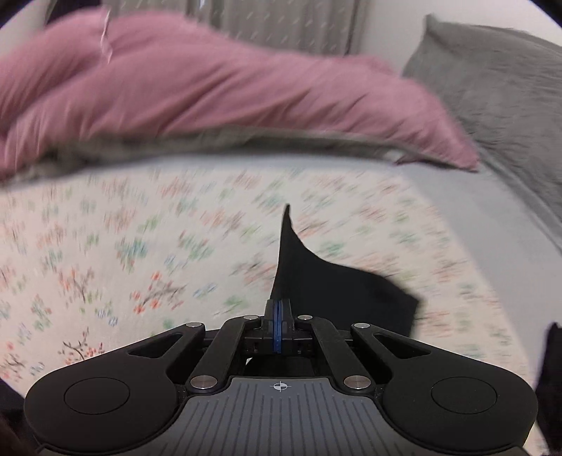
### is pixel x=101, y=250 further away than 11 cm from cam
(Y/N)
Y

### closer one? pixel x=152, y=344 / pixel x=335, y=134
pixel x=152, y=344

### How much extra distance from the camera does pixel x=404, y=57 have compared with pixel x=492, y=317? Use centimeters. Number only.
101.9

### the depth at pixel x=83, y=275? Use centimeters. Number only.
22.8

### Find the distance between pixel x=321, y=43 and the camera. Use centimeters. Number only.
163.2

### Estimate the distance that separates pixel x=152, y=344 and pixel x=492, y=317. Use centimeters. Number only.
38.1

